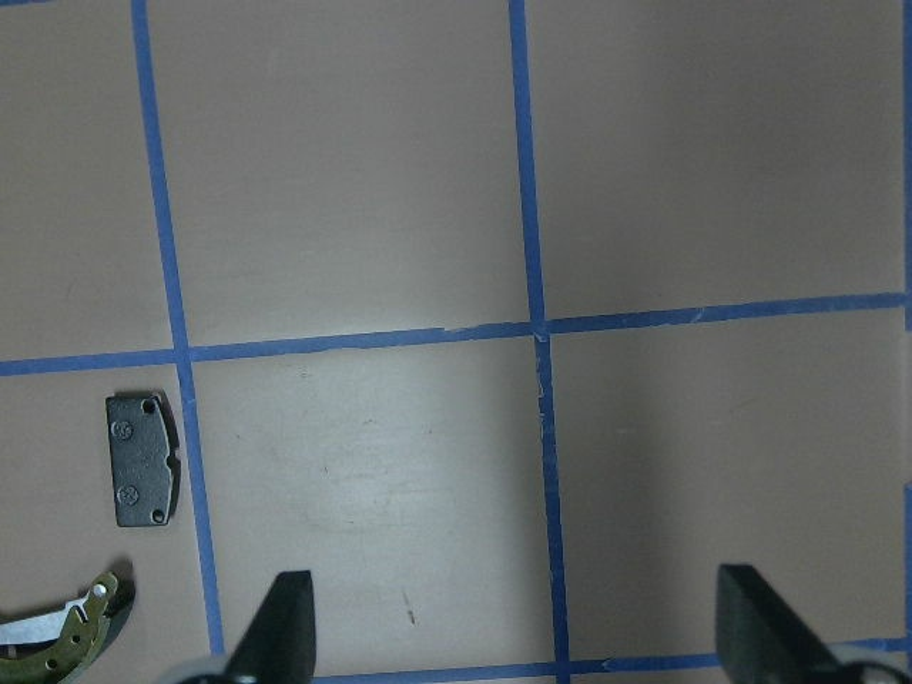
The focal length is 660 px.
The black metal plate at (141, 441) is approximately 4.2cm in width.
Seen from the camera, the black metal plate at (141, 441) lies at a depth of 44.2cm.
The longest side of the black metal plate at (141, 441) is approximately 9.0cm.
